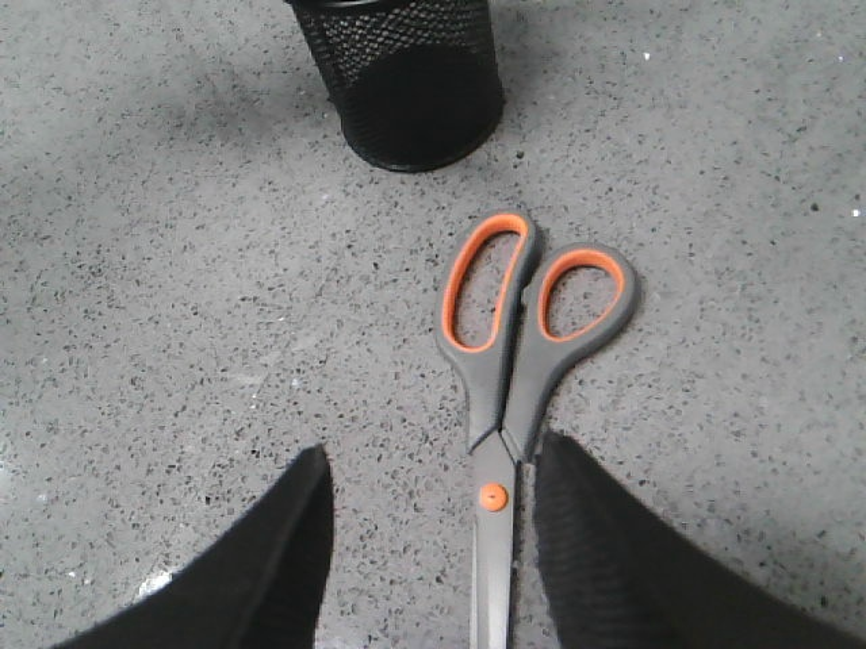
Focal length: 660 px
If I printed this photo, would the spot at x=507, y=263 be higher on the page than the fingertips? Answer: Yes.
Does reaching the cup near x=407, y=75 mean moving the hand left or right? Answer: Relative to my fingers, the cup near x=407, y=75 is on my left.
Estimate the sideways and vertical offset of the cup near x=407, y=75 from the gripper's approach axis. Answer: Aligning the claw with the cup near x=407, y=75 in gripper coordinates takes 10 mm left and 66 mm up.
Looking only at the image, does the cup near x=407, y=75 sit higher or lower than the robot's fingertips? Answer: In the image, the cup near x=407, y=75 appears higher than the robot's fingertips.
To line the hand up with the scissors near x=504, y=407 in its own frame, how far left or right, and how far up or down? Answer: To line the gripper up with the scissors near x=504, y=407 in its own frame, it should move 26 mm right and 51 mm down.
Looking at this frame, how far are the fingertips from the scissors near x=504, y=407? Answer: Measured from the fingertips, the scissors near x=504, y=407 is 135 mm away.
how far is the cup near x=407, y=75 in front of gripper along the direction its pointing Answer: The remaining forward travel before the fingers are even with the cup near x=407, y=75 is 193 mm.
